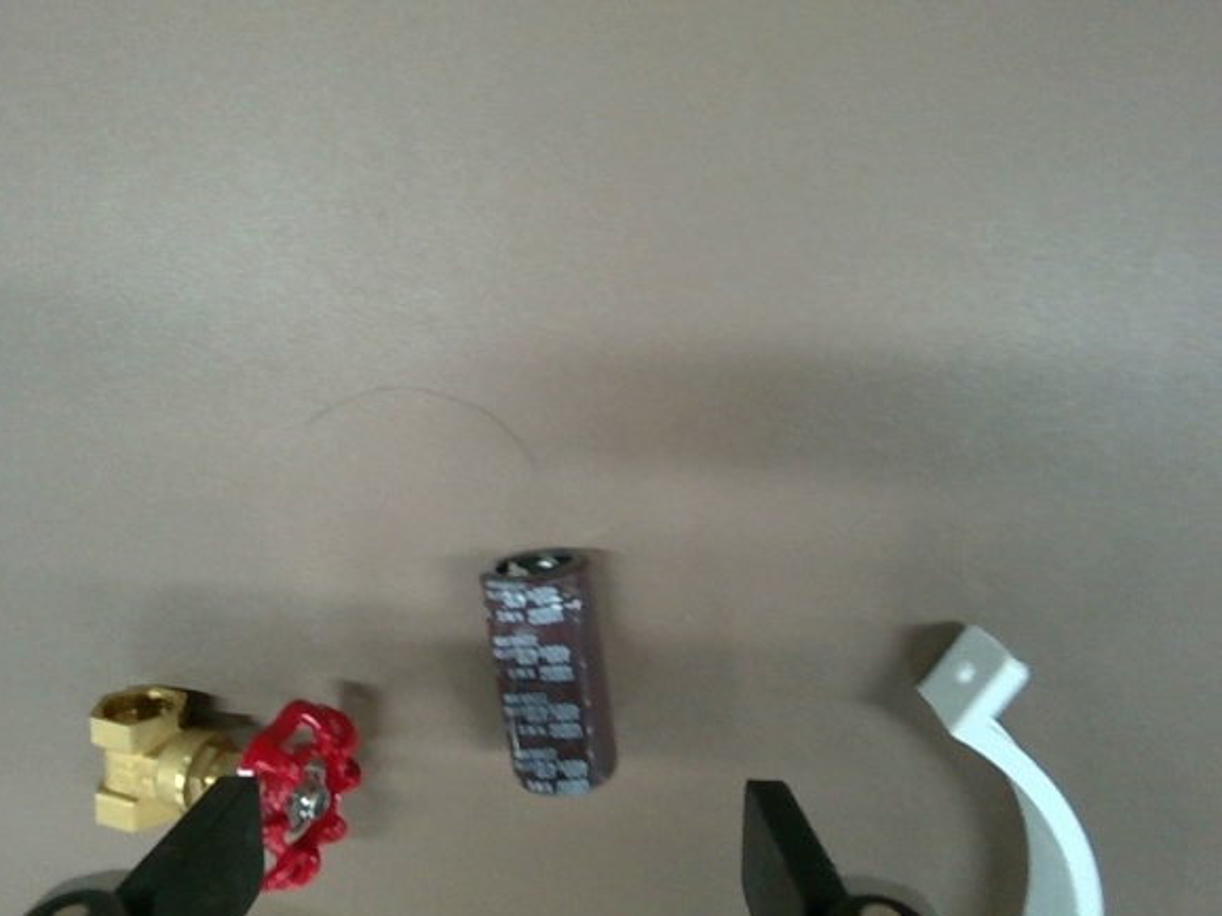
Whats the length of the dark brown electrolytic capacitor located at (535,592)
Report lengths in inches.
2.6 inches.

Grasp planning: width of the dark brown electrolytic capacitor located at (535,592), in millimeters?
Best guess: 28 millimeters.

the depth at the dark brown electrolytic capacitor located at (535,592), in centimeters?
That's 20.8 centimeters.

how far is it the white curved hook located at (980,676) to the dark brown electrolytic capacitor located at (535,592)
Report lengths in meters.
About 0.120 meters, straight-line.

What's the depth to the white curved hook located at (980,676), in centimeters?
Roughly 21.4 centimeters.

